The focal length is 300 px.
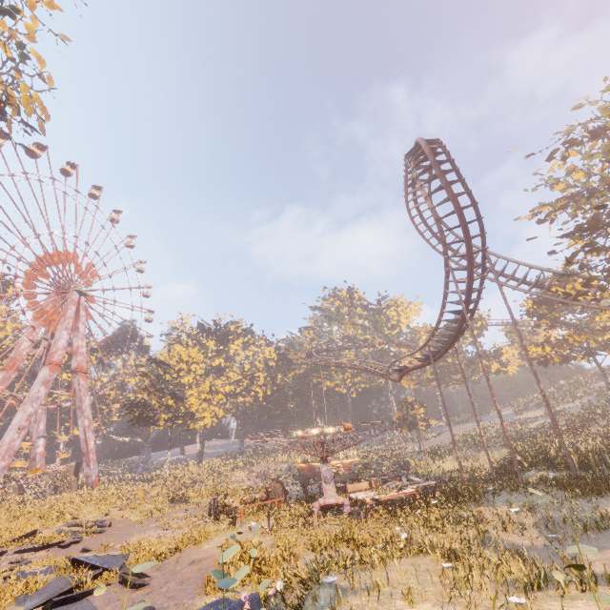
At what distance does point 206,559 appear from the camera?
1047cm

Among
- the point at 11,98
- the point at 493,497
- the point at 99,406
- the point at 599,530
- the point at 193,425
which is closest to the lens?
the point at 599,530

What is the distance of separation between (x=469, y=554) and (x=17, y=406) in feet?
274

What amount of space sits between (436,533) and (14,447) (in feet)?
137

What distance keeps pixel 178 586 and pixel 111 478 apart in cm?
5854

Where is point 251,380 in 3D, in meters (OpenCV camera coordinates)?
(-11.54, 16.24, 65.38)

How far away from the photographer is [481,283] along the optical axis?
62.6 feet

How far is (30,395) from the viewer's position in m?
35.3

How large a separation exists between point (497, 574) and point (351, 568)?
2.85 metres

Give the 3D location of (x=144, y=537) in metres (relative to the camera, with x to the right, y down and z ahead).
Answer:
(-7.40, 10.69, 14.05)

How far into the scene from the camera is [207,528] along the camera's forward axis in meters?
13.7

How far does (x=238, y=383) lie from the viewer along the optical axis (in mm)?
65750

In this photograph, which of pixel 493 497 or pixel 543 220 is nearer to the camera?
pixel 493 497

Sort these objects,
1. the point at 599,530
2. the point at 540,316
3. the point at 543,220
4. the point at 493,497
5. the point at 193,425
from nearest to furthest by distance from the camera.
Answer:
the point at 599,530, the point at 493,497, the point at 543,220, the point at 540,316, the point at 193,425

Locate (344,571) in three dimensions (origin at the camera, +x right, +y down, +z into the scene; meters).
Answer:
(0.85, 5.74, 6.57)

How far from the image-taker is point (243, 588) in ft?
27.7

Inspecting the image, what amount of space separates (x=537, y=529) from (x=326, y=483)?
905 cm

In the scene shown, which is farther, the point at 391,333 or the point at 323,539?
the point at 391,333

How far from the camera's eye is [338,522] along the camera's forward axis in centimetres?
1320

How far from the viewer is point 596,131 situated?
17.2m

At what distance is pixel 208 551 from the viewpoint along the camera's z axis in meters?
10.9

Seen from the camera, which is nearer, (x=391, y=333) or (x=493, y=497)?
(x=493, y=497)

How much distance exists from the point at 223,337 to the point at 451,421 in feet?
171
